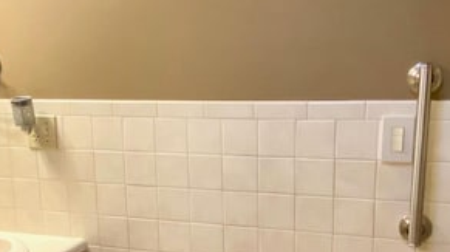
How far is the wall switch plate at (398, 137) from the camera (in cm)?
146.5
